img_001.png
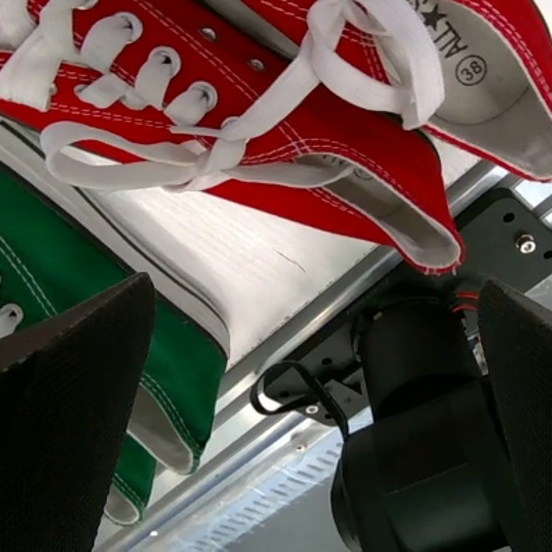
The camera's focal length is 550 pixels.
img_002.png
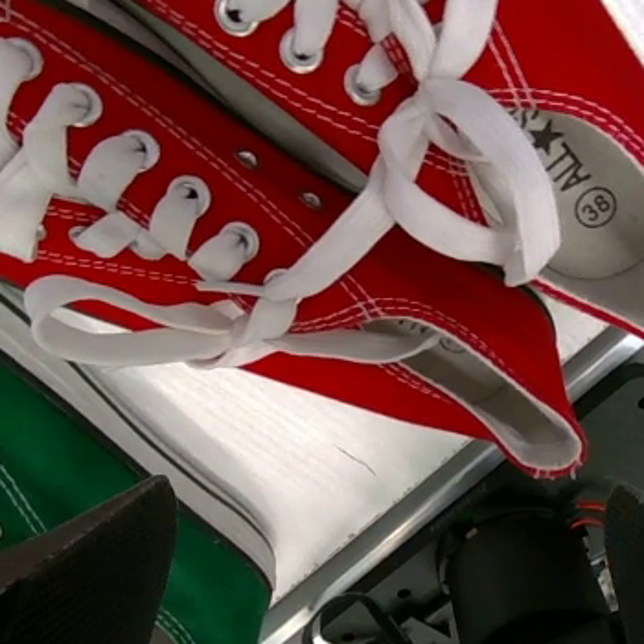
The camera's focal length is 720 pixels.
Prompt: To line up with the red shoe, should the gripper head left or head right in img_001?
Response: left

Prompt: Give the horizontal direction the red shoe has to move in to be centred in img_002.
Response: right

